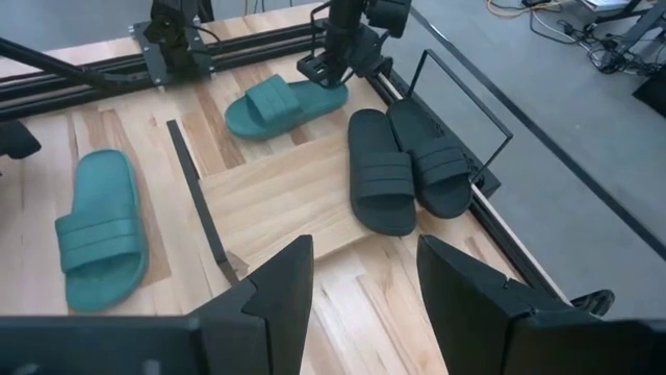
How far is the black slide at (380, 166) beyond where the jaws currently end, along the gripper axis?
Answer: Roughly 0.397 m
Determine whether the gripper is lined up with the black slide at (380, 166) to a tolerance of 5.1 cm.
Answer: No
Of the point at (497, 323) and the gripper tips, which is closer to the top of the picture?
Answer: The gripper tips
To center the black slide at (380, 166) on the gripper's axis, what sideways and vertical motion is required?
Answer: Right 0.058 m, then down 0.093 m
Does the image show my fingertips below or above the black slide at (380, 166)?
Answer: Below
